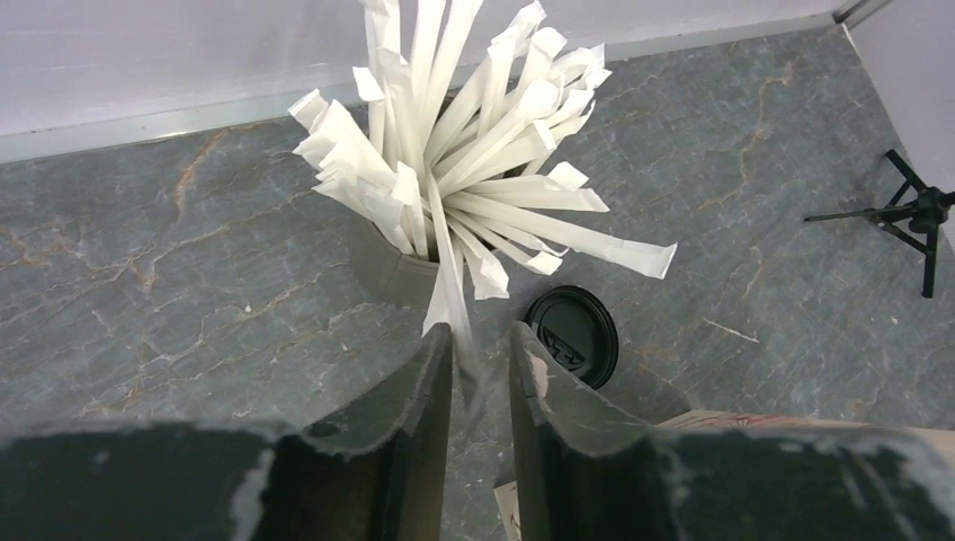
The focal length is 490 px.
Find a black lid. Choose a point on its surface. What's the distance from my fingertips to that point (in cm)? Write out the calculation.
Where the fingertips would meet: pixel (478, 333), depth ≈ 14.9 cm
Black lid: pixel (568, 318), depth ≈ 43.4 cm
Ahead = object depth − fingertip depth = 43.4 − 14.9 = 28.5 cm
Right of the fingertips ≈ 7.6 cm
Down from the fingertips ≈ 2.3 cm
Total distance = √(ahead² + right² + down²) = √(28.5² + 7.6² + 2.3²) = 29.6 cm
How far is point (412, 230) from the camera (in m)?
0.232
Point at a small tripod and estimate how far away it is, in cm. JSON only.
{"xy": [926, 209], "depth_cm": 51.6}
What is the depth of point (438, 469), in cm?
12.2
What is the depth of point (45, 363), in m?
0.335
